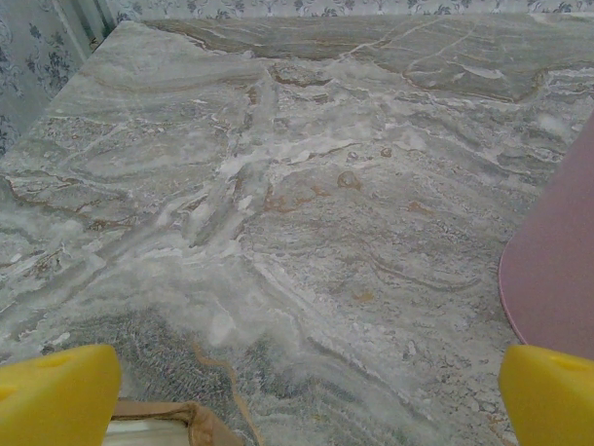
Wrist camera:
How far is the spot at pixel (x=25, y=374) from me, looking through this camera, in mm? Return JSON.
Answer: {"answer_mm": 75}
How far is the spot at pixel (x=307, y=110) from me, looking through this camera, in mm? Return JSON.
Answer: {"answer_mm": 270}
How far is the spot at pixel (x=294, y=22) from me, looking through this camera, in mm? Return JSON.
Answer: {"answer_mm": 361}
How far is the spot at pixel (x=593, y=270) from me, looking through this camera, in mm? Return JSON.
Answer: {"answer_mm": 117}
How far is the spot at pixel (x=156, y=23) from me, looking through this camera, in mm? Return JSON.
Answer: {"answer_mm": 382}
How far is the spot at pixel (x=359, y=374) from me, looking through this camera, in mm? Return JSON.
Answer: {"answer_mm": 154}
